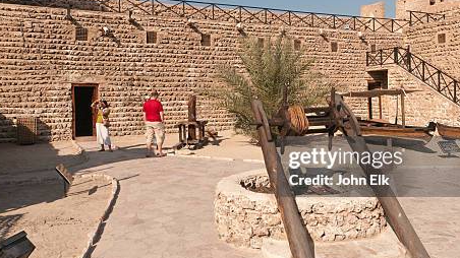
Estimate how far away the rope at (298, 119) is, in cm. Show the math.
Opposite edges: (293, 104), (302, 134)
Physical size ≈ 33.6 cm
Size in pixels = √((302 − 293)² + (134 − 104)²) = 31 px
Focal length ≈ 370 px
Depth = focal length × physical size ÷ size in pixels = 370 × 33.6 ÷ 31 = 401.0 cm
